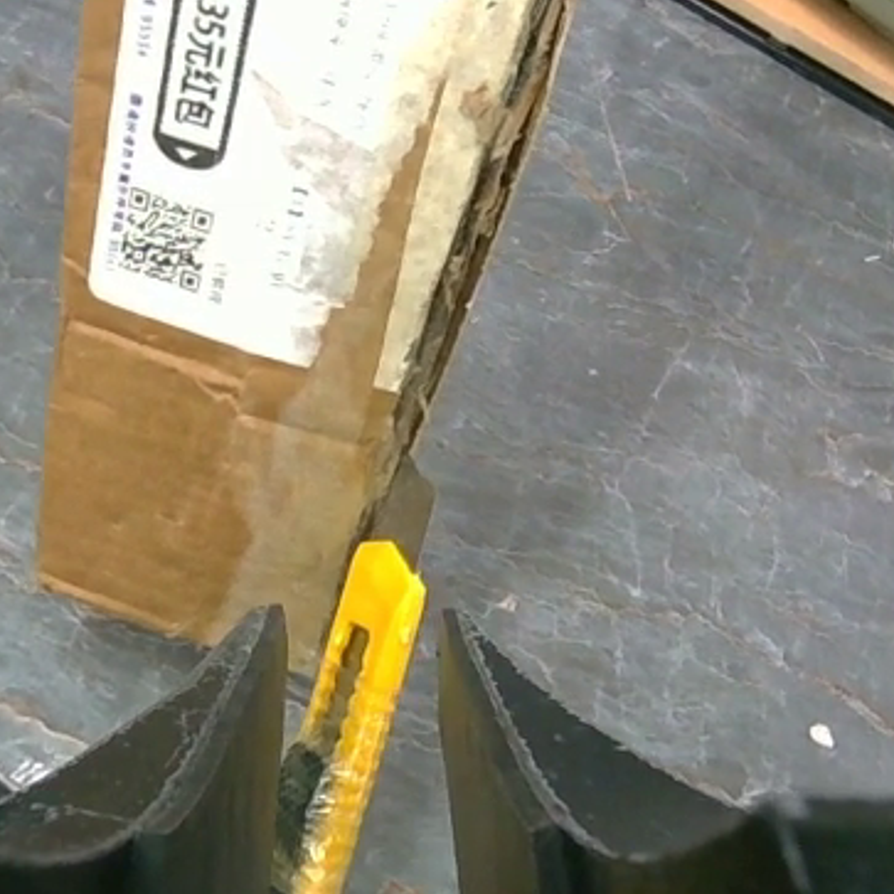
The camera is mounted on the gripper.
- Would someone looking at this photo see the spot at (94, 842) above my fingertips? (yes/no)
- No.
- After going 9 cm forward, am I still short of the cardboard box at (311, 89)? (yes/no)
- No.
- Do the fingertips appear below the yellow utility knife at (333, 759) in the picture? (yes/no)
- No.
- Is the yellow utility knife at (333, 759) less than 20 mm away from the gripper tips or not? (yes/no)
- No.
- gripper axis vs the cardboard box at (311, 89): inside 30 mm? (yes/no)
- No.
